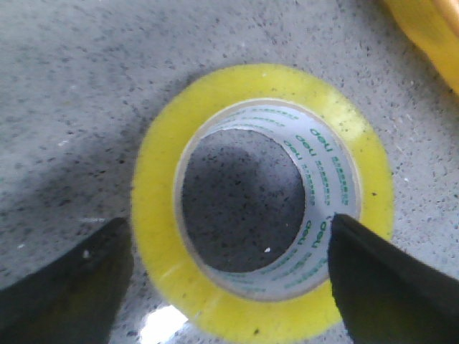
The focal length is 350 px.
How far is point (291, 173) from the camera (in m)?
0.20
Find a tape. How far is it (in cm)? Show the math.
Pixel: (281, 302)
Endpoints: (188, 317), (328, 85)
Span in pixels = √((328 - 188)² + (317 - 85)²) = 271 px
Physical span ≈ 11.1 cm
Distance = focal length × physical span / span in pixels = 350 × 11.1 / 271 = 14.3 cm
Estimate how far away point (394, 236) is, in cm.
20.9
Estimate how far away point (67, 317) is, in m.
0.07
